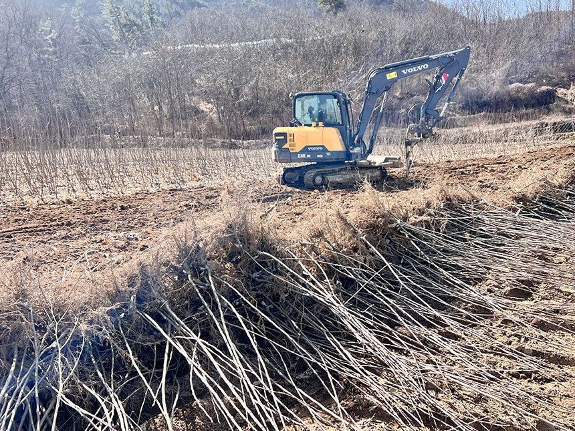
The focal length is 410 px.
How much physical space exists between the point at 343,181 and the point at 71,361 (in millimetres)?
7024

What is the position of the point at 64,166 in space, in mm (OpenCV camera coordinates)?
(-5378, -1193, 9898)

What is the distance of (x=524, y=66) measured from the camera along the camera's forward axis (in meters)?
25.2

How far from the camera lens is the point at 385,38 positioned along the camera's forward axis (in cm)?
3192

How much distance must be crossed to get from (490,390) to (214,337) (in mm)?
2080

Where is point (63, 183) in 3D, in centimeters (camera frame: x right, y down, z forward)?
(-563, -81, 1033)

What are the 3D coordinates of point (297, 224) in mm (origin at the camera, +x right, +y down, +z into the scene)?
(117, 113, 4973)

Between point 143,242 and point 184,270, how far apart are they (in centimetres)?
213

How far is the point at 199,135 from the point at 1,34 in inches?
706

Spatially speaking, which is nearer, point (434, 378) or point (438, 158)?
point (434, 378)

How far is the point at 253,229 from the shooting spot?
13.2 ft

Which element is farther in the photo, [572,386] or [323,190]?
[323,190]

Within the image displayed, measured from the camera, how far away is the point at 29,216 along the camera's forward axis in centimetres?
724

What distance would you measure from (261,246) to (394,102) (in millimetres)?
23296

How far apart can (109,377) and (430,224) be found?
375cm

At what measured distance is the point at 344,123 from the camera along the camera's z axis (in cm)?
909

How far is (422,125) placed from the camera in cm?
878

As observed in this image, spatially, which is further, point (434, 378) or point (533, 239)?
point (533, 239)

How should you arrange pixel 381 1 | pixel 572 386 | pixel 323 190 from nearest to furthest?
1. pixel 572 386
2. pixel 323 190
3. pixel 381 1

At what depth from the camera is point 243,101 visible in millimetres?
28500

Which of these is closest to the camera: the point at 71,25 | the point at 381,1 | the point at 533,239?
the point at 533,239

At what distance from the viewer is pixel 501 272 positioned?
4.36 meters

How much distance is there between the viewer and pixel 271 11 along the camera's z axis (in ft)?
177
